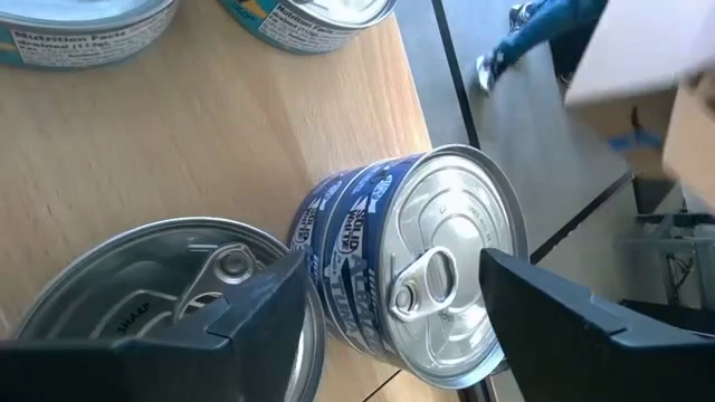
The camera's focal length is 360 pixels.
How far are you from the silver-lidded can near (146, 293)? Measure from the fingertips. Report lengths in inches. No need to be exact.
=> 3
